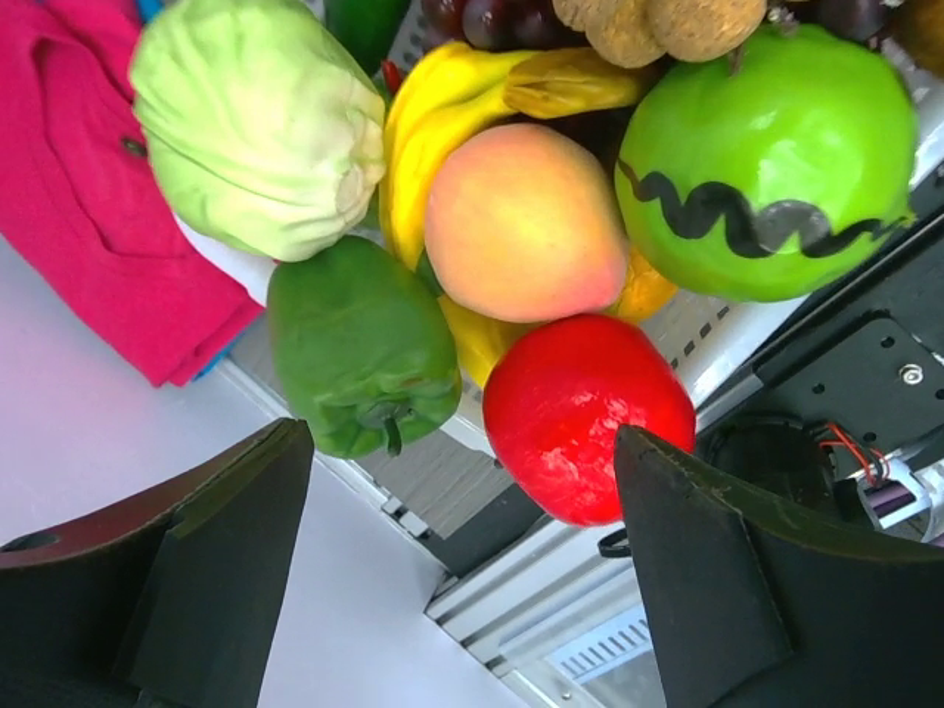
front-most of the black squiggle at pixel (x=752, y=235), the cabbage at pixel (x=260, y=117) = The black squiggle.
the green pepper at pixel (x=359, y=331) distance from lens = 21 cm.
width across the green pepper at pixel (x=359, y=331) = 6 cm.
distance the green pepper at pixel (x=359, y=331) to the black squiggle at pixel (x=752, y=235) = 13 cm.
